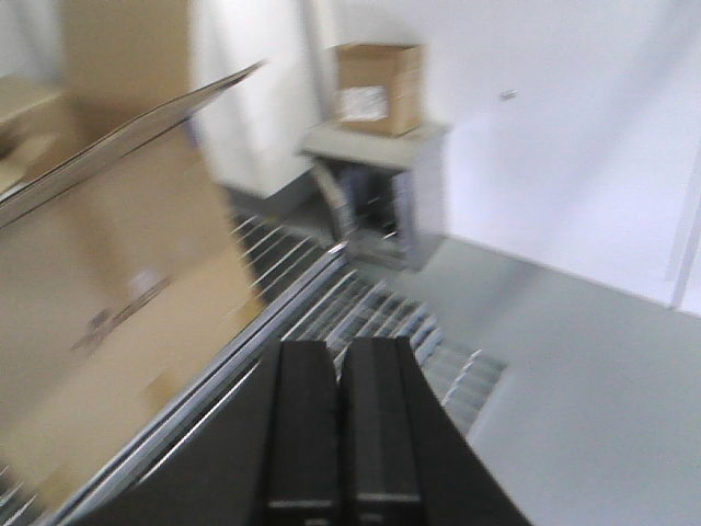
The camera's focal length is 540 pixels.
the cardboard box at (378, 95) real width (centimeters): 21
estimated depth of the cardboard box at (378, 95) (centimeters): 134
